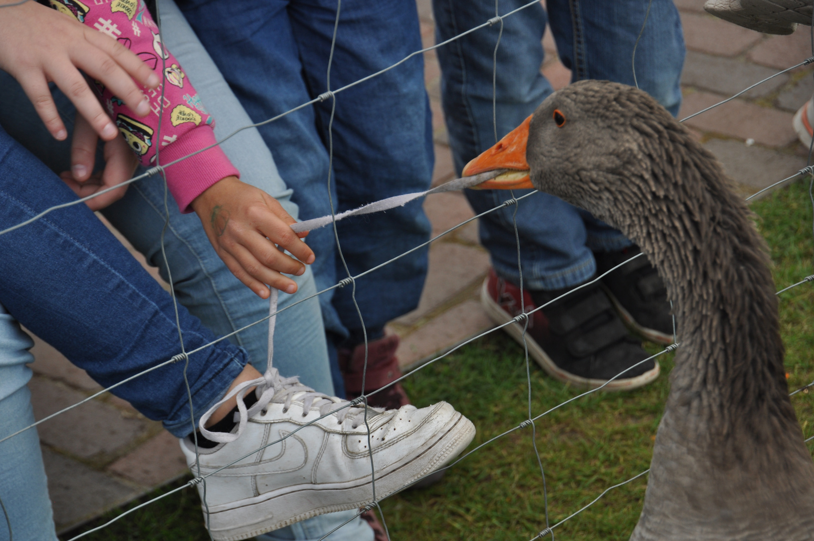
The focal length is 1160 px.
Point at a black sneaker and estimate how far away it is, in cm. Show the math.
Pixel: (573, 335)
Edges: (483, 287), (655, 378)
Span in the image = √((655 - 483)² + (378 - 287)²) = 195 px
True span ≈ 20.0 cm
Distance from the camera = focal length · true span / span in the image = 1160 · 20.0 / 195 = 119.0 cm
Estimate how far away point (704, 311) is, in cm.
74.5
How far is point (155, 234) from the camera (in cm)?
86.5
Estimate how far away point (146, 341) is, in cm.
80.0
